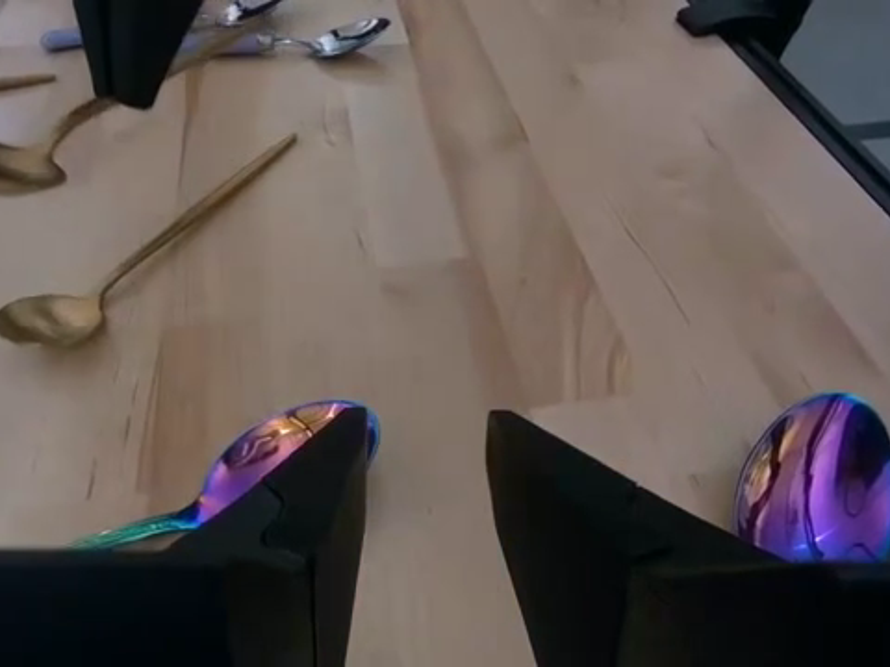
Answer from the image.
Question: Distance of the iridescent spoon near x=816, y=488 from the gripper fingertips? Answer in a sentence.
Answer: The iridescent spoon near x=816, y=488 is located 13.5 centimetres from the end effector's fingertips.

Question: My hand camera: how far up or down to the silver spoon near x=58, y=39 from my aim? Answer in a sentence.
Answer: Looking through the wrist camera, the vertical separation between the gripper's forward line and the silver spoon near x=58, y=39 is 10.6 centimetres up.

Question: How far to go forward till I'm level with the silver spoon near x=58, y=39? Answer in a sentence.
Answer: Along the gripper's pointing direction, the silver spoon near x=58, y=39 lies ahead of the fingertips by 32.8 centimetres.

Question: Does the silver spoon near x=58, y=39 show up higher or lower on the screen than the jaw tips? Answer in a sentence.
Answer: In the photo, the silver spoon near x=58, y=39 appears higher than the jaw tips.

